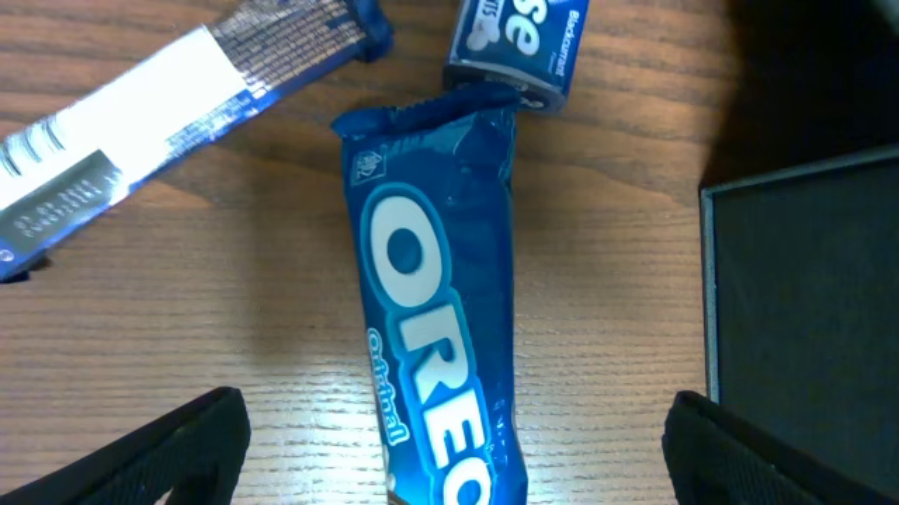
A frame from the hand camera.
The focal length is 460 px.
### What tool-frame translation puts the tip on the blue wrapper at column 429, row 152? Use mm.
Left 6 mm, up 44 mm, forward 47 mm.

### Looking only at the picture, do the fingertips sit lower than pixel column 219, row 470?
No.

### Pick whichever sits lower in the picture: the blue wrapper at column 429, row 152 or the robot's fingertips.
The robot's fingertips.

